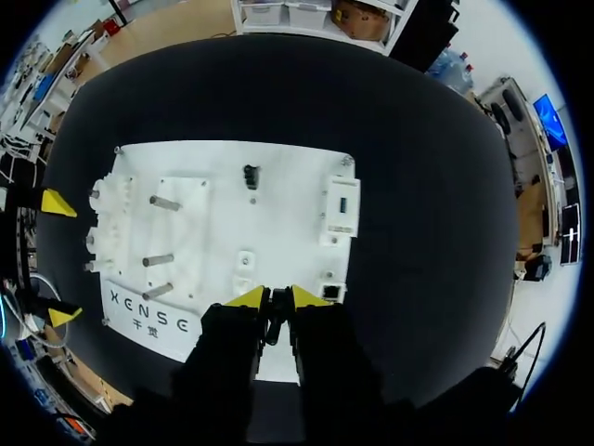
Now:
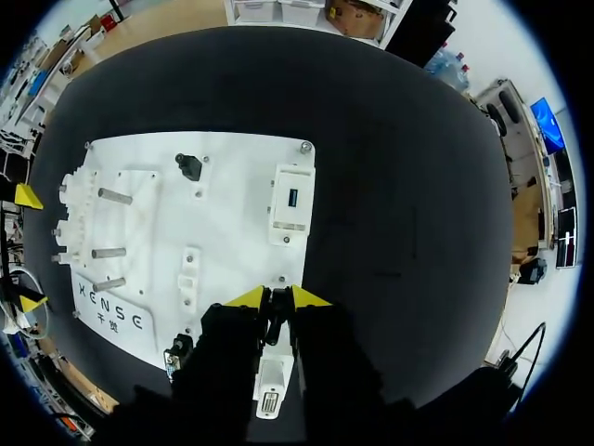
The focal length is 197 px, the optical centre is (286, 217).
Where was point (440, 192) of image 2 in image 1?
[455, 197]
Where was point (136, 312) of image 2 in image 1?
[183, 316]
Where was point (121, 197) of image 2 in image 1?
[171, 204]
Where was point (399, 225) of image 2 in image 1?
[423, 226]
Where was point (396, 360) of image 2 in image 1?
[420, 348]
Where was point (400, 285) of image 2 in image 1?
[424, 279]
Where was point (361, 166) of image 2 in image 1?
[391, 176]
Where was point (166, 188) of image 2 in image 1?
[218, 195]
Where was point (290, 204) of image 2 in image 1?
[341, 211]
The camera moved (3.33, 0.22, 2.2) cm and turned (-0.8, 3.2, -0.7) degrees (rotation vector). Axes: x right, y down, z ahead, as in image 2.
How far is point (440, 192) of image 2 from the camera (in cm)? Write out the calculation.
Match in image 1: (455, 197)
Lens distortion: too large to triangulate
Depth ≈ 18.0 cm
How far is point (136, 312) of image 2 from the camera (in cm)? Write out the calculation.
Match in image 1: (183, 316)
Lens distortion: too large to triangulate
Depth ≈ 13.8 cm
